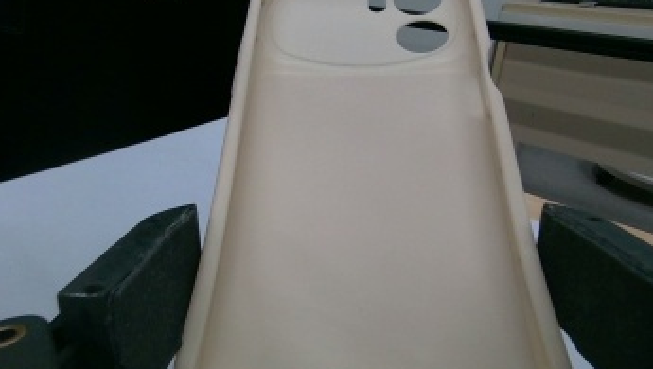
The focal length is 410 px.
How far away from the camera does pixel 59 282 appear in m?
0.284

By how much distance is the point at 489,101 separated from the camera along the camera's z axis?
0.103 metres

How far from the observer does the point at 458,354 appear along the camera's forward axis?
78 mm

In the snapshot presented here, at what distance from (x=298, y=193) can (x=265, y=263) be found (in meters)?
0.019

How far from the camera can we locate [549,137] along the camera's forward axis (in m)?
1.344

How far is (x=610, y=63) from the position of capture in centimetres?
115.9

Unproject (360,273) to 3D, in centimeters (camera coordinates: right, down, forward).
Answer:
(0.7, 1.9, 8.8)

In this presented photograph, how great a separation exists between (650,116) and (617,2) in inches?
15.21

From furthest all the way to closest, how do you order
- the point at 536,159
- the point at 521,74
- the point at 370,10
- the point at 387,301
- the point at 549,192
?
the point at 536,159, the point at 549,192, the point at 521,74, the point at 370,10, the point at 387,301

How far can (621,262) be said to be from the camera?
0.214 ft

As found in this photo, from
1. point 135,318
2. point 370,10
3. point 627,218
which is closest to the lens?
point 135,318

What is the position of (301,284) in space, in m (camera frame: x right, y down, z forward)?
(-0.005, 0.021, 0.087)

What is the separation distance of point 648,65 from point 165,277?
1.411 m

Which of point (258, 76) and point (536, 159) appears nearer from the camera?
point (258, 76)

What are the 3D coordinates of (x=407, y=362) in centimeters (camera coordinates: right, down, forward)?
(1.6, 3.4, 7.8)

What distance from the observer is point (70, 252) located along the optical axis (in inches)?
12.44

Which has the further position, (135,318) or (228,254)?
(228,254)

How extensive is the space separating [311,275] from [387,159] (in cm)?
3.4

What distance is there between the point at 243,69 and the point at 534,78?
140.6 centimetres

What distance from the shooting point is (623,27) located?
1.092m

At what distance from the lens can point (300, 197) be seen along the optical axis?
9.8cm
